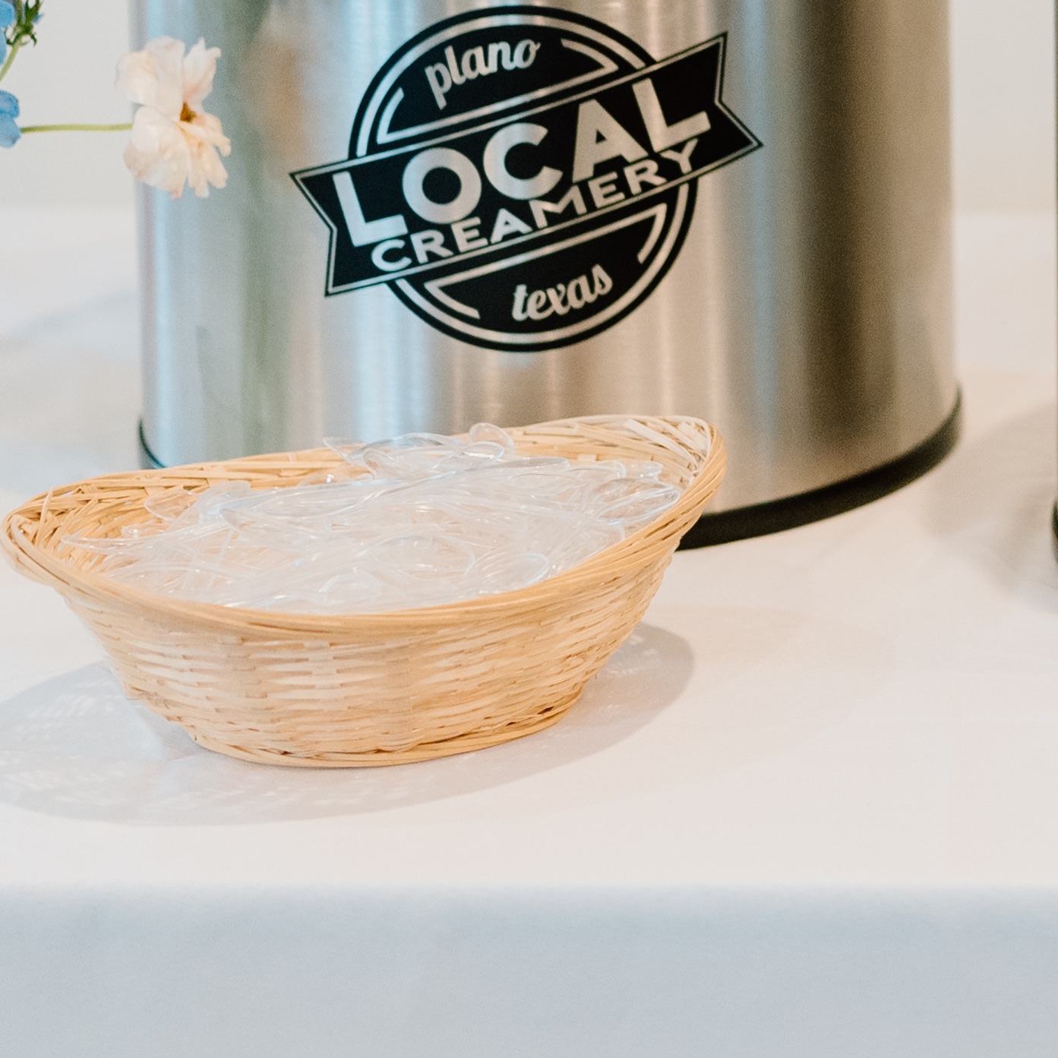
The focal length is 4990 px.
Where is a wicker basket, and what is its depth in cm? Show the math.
Location: (360, 651)
Edges: (19, 570), (653, 590)
Span in the image = √((653 − 19)² + (590 − 570)²) = 634 px
Actual span ≈ 19.5 cm
Distance from the camera = focal length × actual span ÷ span in the image = 4990 × 19.5 ÷ 634 = 153.5 cm
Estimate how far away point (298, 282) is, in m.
1.70
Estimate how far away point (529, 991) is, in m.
1.48
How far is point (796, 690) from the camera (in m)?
1.61
